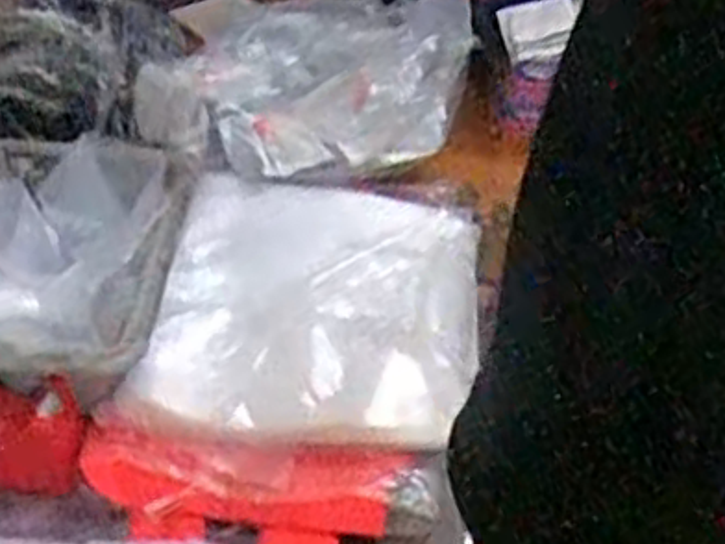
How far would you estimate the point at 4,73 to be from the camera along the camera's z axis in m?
1.057

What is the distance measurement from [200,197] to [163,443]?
0.932 ft

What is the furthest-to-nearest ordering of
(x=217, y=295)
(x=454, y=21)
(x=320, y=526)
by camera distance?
(x=454, y=21) > (x=217, y=295) > (x=320, y=526)

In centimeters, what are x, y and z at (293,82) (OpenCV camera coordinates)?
(-7.3, -19.7, 118.4)

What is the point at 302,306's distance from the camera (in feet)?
3.186

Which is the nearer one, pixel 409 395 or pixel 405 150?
pixel 409 395

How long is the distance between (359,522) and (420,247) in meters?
0.304

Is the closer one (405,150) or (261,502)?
(261,502)

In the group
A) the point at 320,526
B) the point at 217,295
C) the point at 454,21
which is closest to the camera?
the point at 320,526

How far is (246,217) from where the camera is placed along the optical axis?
3.518 feet

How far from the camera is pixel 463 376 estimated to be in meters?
0.908

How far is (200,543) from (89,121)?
0.471 meters

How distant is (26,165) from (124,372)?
0.891 feet

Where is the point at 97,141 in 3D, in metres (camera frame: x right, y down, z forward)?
(-0.254, -0.124, 1.073)

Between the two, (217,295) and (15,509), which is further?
(217,295)

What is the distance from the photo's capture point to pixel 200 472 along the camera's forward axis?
2.786 ft

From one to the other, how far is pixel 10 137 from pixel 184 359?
0.978 feet

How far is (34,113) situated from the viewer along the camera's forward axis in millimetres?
1066

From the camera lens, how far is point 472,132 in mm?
1199

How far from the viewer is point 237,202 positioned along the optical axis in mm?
1078

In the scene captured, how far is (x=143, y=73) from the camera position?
1.130 m

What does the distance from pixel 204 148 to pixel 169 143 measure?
0.113 ft

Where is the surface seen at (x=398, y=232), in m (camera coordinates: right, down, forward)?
(0.033, -0.037, 1.066)
